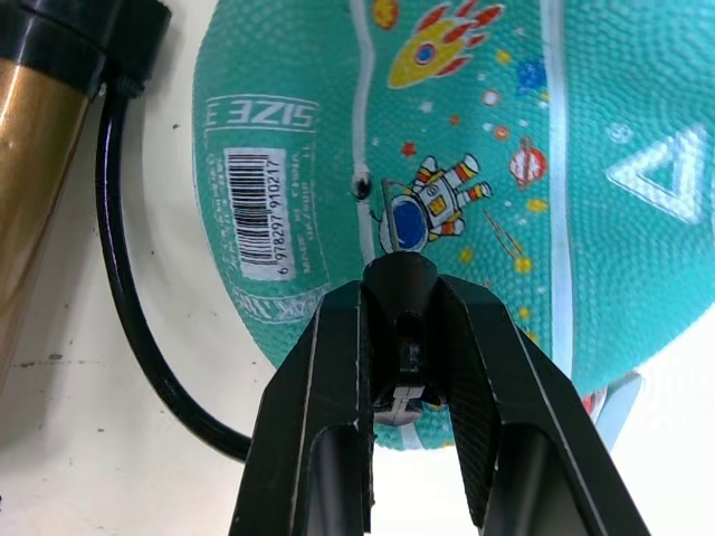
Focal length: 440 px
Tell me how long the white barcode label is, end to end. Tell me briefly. About 3.3cm.
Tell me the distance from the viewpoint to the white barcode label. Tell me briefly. Somewhere near 10.5cm.
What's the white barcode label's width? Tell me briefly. 1.3cm
